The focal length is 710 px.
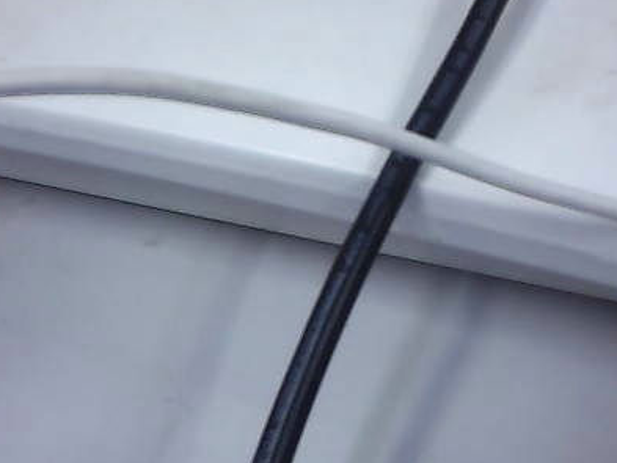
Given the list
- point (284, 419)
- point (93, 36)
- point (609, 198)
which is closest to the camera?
point (284, 419)

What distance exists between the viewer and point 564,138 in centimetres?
14.3

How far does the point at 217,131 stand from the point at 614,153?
8.0 cm

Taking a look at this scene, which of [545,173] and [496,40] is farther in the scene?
[496,40]

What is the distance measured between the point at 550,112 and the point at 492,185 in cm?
2.4

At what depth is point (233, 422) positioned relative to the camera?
157 millimetres

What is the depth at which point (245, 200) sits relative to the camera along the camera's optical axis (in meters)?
0.160

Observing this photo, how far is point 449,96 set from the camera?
0.474 ft

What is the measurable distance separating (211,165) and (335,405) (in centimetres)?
5.8

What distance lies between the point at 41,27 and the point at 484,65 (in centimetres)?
10.6

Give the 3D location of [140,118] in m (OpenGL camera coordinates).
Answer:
(-0.036, 0.024, -0.155)

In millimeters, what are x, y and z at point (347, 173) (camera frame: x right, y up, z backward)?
(8, 12, -143)

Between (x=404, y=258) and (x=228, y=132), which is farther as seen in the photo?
(x=404, y=258)

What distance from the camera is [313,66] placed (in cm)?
15.9

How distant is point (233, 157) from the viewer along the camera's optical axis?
149mm

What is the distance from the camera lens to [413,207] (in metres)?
0.141

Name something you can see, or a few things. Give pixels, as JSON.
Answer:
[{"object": "cable", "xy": [200, 90]}]

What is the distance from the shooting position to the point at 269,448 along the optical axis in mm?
104
